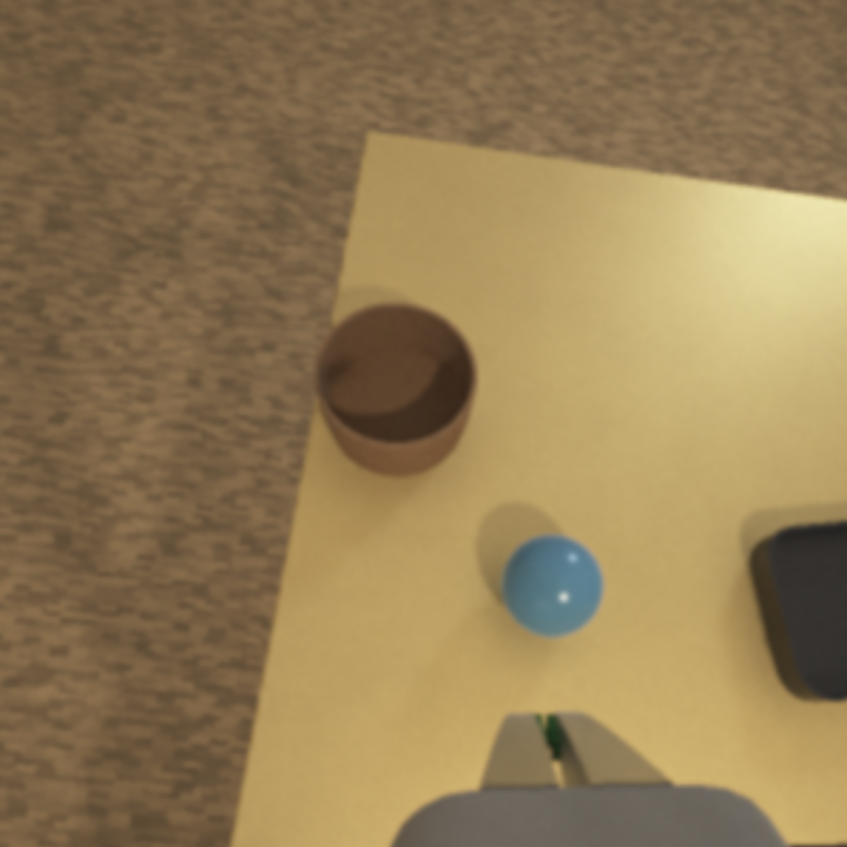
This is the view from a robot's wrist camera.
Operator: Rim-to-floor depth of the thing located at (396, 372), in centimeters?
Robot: 5.6
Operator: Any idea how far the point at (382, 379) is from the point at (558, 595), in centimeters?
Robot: 21.4
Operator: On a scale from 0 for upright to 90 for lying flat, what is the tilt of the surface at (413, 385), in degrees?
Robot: 90
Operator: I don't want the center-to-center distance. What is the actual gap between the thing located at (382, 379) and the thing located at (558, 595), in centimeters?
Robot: 8.4
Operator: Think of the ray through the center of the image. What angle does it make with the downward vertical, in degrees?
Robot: 24
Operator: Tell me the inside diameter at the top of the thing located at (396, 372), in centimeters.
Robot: 10.2
